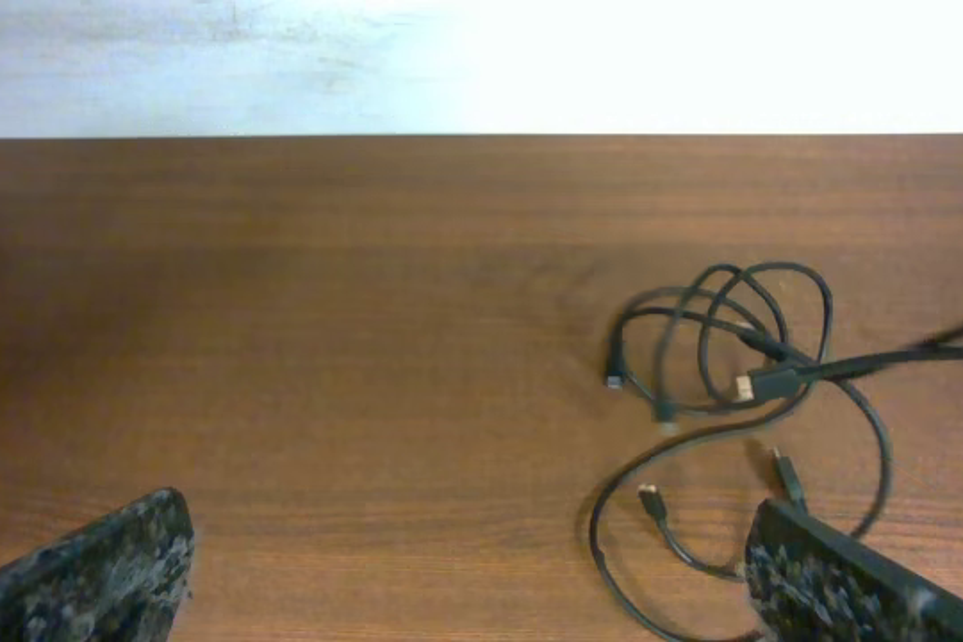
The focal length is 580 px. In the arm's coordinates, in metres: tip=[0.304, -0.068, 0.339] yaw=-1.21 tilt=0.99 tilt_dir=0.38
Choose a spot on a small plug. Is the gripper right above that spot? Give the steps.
Small plug: at (648, 491)
Where the gripper would land: (489, 628)
Gap right in the image ≈ 0.121 m
Gap up in the image ≈ 0.093 m
Image right, in the arm's axes = (cos(yaw), sin(yaw)) = (cos(-1.21), sin(-1.21)) = (0.353, -0.936)
Image up, in the arm's axes = (-sin(yaw), cos(yaw)) = (0.936, 0.353)
Move = gap right · image right + gap up · image up = 0.121 · (0.353, -0.936) + 0.093 · (0.936, 0.353) = (0.130, -0.080) m
New position = tip + move = (0.304, -0.068) + (0.130, -0.080) = (0.434, -0.148) m
Length of the move = √(0.130² + (-0.080)²) = 0.153 m
Lined up (within 0.02 m)? 0.153 ≥ 0.02, so no
